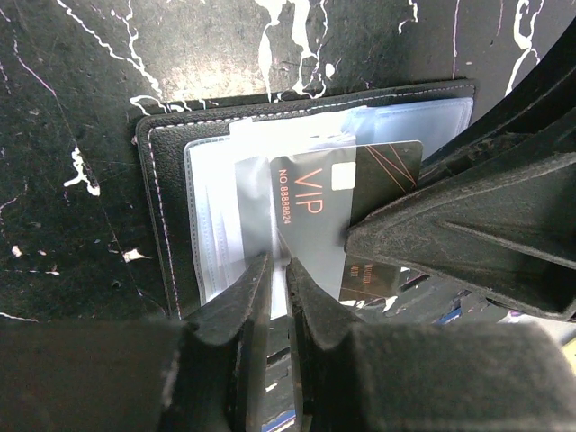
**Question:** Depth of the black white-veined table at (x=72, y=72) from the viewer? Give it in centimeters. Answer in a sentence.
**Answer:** The z-distance from the camera to the black white-veined table at (x=72, y=72) is 9.2 cm.

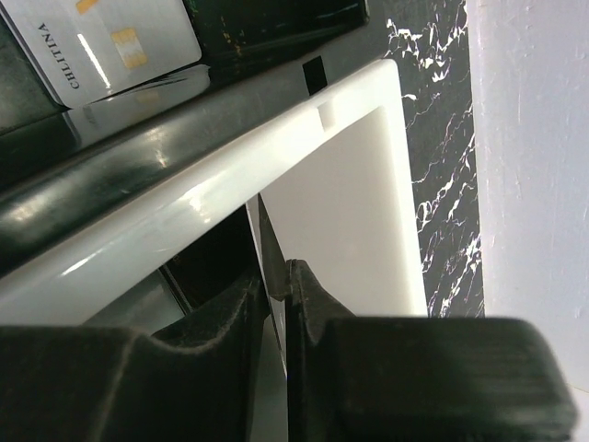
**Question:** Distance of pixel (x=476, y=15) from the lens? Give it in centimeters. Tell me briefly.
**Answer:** In camera coordinates, pixel (x=476, y=15) has a depth of 33.9 cm.

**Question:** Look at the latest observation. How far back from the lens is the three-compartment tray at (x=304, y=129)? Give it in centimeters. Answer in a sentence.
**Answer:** The distance from the camera to the three-compartment tray at (x=304, y=129) comes out to 8.0 cm.

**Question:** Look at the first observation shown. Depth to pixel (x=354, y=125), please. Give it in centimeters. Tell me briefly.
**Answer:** In camera coordinates, pixel (x=354, y=125) has a depth of 14.2 cm.

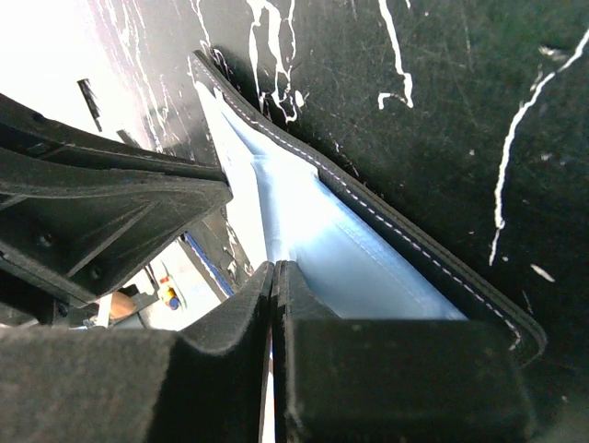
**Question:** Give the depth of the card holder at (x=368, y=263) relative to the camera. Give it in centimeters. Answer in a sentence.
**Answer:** From the lens, the card holder at (x=368, y=263) is about 10.3 cm away.

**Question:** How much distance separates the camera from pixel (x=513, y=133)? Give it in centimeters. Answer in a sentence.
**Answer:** Seen from the camera, pixel (x=513, y=133) lies at a depth of 6.3 cm.

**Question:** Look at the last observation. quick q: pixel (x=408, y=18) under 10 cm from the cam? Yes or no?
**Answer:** Yes.

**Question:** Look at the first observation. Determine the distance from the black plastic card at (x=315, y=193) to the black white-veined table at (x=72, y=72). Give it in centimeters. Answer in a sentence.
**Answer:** The estimated distance from the black white-veined table at (x=72, y=72) to the black plastic card at (x=315, y=193) is 8.4 cm.

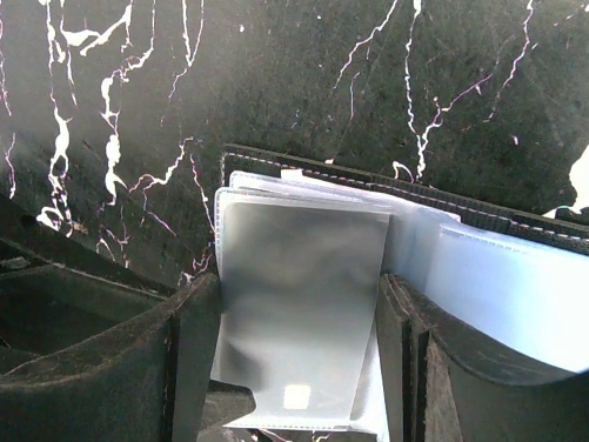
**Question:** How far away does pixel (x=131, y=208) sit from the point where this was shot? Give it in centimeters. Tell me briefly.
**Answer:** Pixel (x=131, y=208) lies at roughly 21.2 cm from the camera.

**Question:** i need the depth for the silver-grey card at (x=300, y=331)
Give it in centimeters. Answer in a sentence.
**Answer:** Measured from the camera, the silver-grey card at (x=300, y=331) is 15.2 cm away.

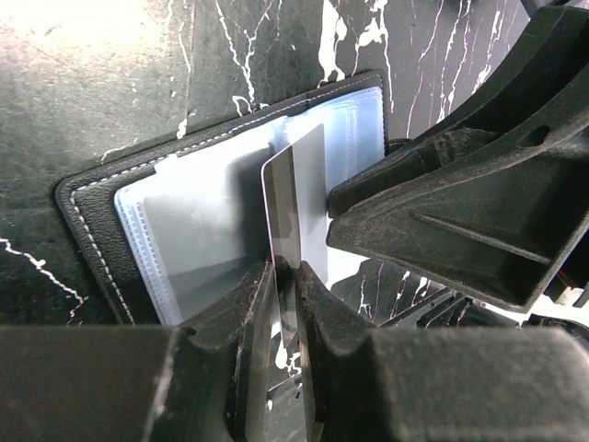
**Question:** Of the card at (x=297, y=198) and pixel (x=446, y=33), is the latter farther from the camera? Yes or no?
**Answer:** Yes.

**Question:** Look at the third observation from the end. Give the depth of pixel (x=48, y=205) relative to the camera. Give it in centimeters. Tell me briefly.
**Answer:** Pixel (x=48, y=205) appears at a camera distance of 13.9 cm.

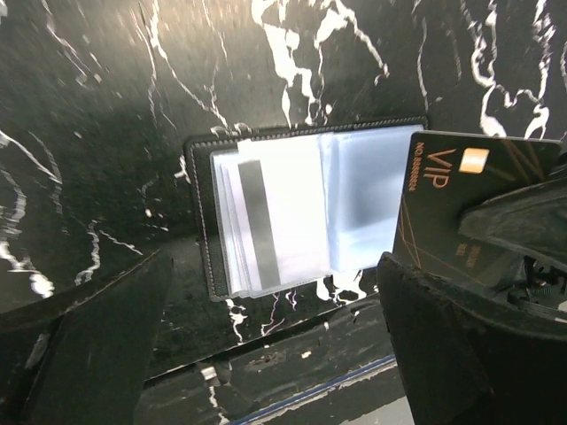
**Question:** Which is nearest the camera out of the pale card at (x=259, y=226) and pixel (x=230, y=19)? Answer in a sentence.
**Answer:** Weighing the pale card at (x=259, y=226) against pixel (x=230, y=19) for camera distance, the nearer is pixel (x=230, y=19).

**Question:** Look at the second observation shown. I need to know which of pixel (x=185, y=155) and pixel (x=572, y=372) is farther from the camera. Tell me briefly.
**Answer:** For pixel (x=185, y=155) versus pixel (x=572, y=372), the deeper object is pixel (x=572, y=372).

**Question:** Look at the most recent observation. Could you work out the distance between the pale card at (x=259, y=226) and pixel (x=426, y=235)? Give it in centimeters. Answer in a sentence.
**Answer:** The real-world distance between the pale card at (x=259, y=226) and pixel (x=426, y=235) is approximately 9.4 cm.

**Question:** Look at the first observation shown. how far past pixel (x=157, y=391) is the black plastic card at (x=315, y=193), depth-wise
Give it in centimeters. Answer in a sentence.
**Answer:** From the camera, the black plastic card at (x=315, y=193) is more distant than pixel (x=157, y=391) by 10.0 cm.

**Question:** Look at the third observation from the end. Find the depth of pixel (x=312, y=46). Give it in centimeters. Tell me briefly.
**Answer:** The depth of pixel (x=312, y=46) is 14.1 cm.

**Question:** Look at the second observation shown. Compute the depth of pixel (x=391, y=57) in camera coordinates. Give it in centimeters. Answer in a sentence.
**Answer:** The estimated depth of pixel (x=391, y=57) from the camera is 24.5 cm.

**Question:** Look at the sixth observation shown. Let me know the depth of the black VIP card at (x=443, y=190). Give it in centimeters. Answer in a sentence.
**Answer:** The range from the camera to the black VIP card at (x=443, y=190) is 15.4 cm.

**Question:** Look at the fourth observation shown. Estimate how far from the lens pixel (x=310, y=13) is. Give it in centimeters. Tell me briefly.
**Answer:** In camera coordinates, pixel (x=310, y=13) has a depth of 13.8 cm.

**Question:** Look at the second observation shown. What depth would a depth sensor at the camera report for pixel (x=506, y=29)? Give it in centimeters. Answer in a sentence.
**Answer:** From where the picture was taken, pixel (x=506, y=29) is about 33.8 cm away.

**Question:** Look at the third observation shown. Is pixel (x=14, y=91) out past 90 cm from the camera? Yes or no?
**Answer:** No.

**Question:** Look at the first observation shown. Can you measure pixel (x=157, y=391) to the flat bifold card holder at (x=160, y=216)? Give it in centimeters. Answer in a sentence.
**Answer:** A string stretched from pixel (x=157, y=391) to the flat bifold card holder at (x=160, y=216) would measure 9.7 cm.

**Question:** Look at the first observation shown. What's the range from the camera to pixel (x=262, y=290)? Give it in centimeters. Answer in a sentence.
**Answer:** Seen from the camera, pixel (x=262, y=290) lies at a depth of 11.7 cm.

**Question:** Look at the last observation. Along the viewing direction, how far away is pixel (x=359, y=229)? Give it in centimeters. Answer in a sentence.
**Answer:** By my estimate, pixel (x=359, y=229) is 23.4 cm from the camera.

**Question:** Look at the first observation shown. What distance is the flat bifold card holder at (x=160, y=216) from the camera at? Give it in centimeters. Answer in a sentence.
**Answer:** The photo places the flat bifold card holder at (x=160, y=216) at a depth of 12.3 cm.

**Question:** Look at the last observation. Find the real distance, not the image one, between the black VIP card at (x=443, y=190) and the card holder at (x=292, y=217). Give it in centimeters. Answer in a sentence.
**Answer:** Between the black VIP card at (x=443, y=190) and the card holder at (x=292, y=217), the distance is 9.0 cm.

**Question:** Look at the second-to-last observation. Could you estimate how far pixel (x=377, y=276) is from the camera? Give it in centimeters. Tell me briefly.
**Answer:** The distance from the camera to pixel (x=377, y=276) is 25.3 cm.

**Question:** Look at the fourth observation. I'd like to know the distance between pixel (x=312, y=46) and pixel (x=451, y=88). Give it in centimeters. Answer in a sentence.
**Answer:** Taking depth into account, pixel (x=312, y=46) and pixel (x=451, y=88) are 4.4 cm apart.

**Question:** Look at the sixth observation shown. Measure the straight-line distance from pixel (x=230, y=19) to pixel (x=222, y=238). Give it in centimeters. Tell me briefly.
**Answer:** From pixel (x=230, y=19) to pixel (x=222, y=238) it is 11.9 cm.

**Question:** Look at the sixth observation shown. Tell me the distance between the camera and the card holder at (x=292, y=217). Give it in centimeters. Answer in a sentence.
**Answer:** Along the camera's viewing axis, the card holder at (x=292, y=217) is 21.6 cm out.

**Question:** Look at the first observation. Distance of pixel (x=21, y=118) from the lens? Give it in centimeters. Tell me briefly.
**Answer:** Pixel (x=21, y=118) is at a depth of 9.2 cm.

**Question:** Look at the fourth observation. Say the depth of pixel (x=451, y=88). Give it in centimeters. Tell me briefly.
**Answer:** The depth of pixel (x=451, y=88) is 12.3 cm.

